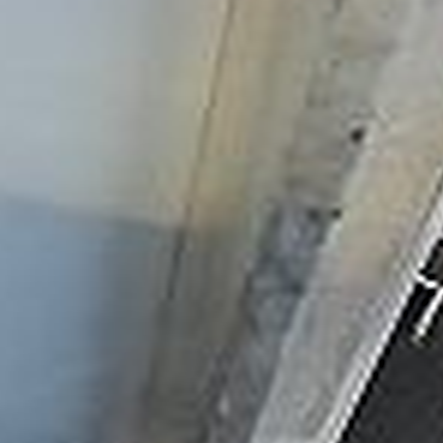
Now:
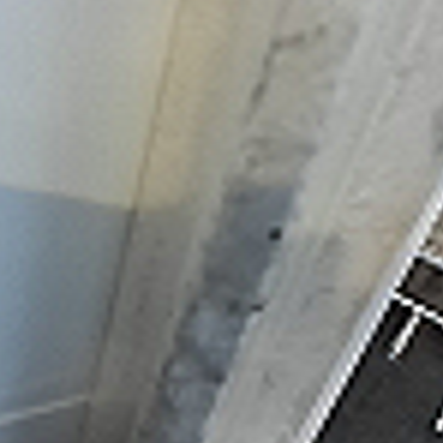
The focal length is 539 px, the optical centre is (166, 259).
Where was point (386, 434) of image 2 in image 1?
[415, 416]
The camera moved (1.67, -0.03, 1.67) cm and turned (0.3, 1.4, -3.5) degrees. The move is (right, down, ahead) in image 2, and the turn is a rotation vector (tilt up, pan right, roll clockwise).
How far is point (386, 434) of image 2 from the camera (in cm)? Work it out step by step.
Same point in image 1: (415, 416)
Lens distortion: small
Without the rotation = (415, 416) rotated by (-0.3, -1.4, 3.5) degrees = (390, 432)
Disparity in x = 390 − 386 = 4 px, too small to triangulate
Depth ≈ 151.9 cm
